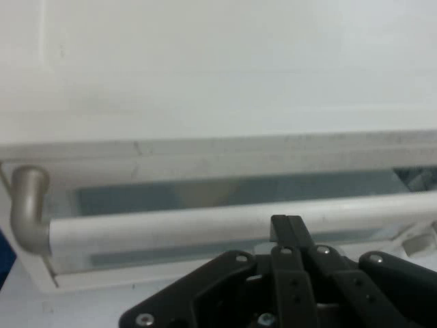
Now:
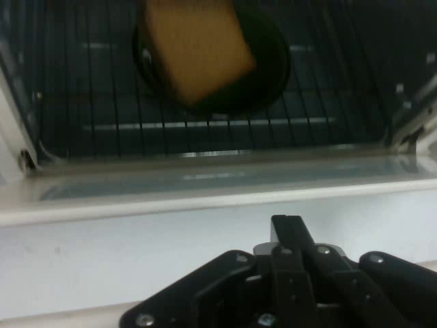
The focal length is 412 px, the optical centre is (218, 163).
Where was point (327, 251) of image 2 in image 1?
on the gripper
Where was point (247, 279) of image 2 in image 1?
moved
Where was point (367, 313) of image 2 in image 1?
on the gripper
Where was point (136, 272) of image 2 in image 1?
out of view
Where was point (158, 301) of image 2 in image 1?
on the gripper
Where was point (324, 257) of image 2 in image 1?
on the gripper
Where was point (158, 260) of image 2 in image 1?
out of view
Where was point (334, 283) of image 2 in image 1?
on the gripper
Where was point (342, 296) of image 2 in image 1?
on the gripper
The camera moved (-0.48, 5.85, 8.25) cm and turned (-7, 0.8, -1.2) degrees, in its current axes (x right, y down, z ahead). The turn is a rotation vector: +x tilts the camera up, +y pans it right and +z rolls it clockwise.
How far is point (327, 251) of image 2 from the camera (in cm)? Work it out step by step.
In image 1: it moves with the camera, so can't triangulate
Depth ~ 13.8 cm
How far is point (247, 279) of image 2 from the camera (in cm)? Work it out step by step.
In image 1: it moved, so can't triangulate
Depth ~ 12.9 cm
